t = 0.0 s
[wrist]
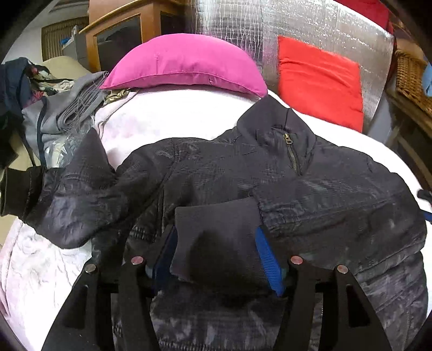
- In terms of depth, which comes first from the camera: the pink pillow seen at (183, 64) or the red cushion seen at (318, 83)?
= pink pillow
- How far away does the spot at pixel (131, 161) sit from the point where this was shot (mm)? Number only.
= 228
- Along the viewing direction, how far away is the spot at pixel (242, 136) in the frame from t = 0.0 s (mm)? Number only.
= 287
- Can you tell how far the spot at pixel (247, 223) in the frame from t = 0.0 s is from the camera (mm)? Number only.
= 144
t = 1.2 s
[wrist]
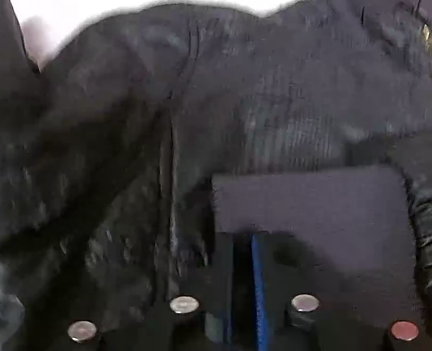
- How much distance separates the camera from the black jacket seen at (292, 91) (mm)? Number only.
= 174
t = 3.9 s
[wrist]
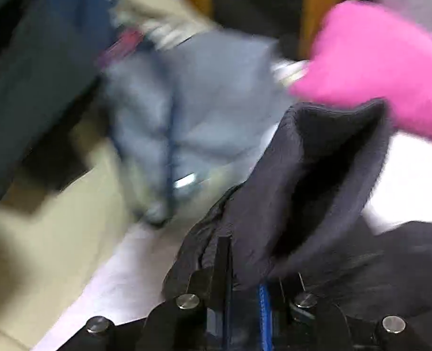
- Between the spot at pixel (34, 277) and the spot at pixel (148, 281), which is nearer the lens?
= spot at pixel (34, 277)
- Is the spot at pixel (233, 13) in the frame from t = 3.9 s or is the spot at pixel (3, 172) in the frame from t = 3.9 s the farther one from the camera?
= spot at pixel (233, 13) in the frame from t = 3.9 s
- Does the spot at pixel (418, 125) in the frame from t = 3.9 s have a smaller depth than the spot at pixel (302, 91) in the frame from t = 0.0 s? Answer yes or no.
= yes
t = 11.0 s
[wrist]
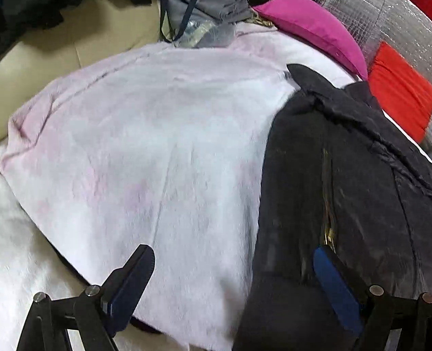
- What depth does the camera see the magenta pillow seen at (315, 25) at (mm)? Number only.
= 436
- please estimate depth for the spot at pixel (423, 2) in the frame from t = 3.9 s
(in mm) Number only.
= 541
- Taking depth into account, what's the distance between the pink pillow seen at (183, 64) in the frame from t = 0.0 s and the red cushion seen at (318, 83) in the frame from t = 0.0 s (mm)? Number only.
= 484
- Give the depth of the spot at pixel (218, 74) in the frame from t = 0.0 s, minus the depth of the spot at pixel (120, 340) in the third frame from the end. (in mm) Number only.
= 199
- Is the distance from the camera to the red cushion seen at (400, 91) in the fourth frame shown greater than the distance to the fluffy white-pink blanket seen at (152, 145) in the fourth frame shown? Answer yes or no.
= yes
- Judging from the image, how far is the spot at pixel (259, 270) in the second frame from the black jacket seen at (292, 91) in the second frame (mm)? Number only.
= 114
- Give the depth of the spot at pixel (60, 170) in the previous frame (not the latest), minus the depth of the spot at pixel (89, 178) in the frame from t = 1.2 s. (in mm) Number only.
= 164
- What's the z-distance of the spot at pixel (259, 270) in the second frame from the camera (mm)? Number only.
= 93
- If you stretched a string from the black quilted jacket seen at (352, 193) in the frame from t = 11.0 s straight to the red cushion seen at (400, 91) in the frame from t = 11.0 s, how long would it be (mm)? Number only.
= 832
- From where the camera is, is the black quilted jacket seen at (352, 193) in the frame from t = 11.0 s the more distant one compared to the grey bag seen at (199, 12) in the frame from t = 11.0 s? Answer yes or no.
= no
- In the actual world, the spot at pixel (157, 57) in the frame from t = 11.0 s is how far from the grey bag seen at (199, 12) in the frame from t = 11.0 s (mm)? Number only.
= 171
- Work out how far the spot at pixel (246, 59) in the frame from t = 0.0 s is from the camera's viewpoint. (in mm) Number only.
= 302
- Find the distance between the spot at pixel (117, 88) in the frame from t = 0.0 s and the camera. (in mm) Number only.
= 305
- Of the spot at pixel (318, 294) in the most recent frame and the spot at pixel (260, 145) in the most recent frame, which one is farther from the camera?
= spot at pixel (260, 145) in the most recent frame
